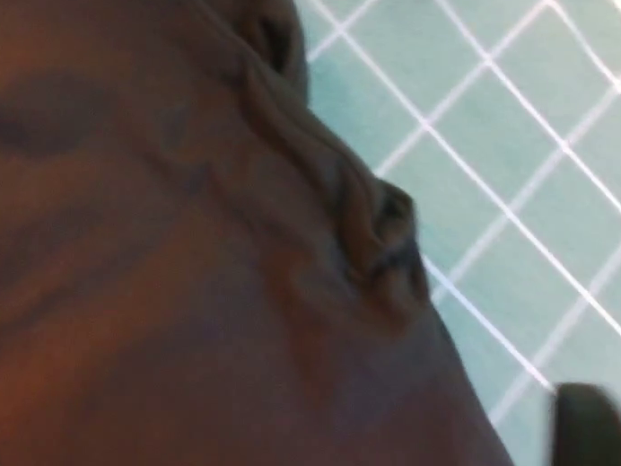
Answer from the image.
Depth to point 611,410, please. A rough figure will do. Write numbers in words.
ten centimetres
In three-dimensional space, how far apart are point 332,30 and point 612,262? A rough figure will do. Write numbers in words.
sixteen centimetres
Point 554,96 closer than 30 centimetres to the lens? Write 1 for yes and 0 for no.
0
